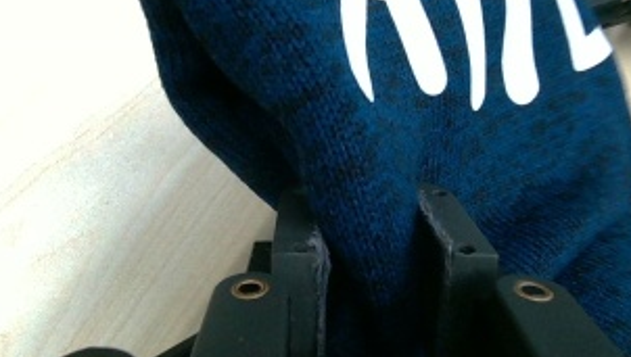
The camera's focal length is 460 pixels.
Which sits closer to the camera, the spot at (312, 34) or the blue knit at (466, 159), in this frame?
Closer: the spot at (312, 34)
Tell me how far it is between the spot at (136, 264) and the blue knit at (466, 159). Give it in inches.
approx 4.7in
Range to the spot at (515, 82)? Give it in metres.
The spot at (515, 82) sits about 0.152m away.
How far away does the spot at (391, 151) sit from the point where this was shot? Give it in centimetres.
Roughly 8.8cm.
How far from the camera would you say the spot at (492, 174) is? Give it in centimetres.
Estimated at 14.0cm.
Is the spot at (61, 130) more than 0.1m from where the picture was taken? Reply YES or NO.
YES.
